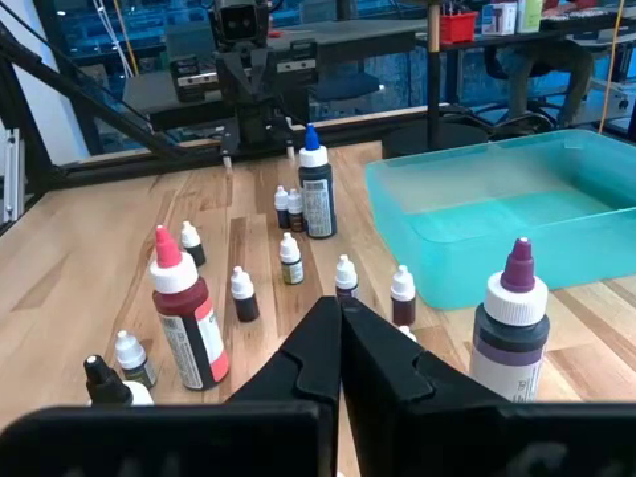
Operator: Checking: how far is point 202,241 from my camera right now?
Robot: 492 millimeters
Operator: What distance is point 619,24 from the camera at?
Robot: 2619 millimeters
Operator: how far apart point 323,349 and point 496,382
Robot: 185 millimeters
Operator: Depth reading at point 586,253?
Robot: 340 millimeters
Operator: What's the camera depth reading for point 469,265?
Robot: 319 millimeters
